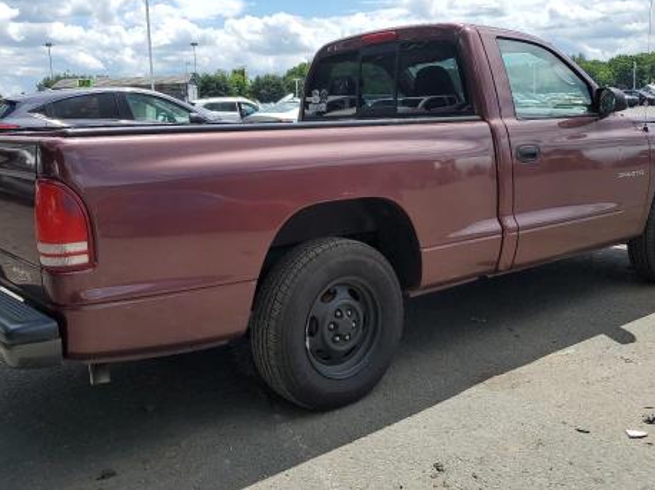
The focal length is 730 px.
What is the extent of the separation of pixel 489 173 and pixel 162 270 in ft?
6.54

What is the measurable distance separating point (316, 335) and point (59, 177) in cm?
142

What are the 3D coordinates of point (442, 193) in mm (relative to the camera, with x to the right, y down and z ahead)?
(606, -272, 3825)

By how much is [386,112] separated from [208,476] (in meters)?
2.65

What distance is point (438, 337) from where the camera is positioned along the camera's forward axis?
15.3ft

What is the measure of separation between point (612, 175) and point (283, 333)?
2.79 metres

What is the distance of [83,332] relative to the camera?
2.81 meters

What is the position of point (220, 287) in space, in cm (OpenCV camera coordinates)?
(-45, 18, 309)

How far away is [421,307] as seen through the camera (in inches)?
212

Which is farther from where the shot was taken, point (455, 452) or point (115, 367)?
point (115, 367)

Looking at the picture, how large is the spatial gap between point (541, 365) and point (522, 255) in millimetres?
646

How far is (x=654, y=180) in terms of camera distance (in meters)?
5.27

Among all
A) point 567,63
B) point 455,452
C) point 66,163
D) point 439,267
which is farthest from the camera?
point 567,63

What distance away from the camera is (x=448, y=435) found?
3.35 m

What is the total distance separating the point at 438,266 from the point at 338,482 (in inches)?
53.0

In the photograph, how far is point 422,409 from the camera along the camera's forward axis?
362 cm

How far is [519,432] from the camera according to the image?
3.35 m

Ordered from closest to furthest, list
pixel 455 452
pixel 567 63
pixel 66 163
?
pixel 66 163
pixel 455 452
pixel 567 63

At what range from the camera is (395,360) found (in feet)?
14.1

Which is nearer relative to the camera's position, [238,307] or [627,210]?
[238,307]

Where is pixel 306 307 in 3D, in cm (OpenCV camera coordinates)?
(-9, 29, 335)

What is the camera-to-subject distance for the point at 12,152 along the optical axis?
299cm
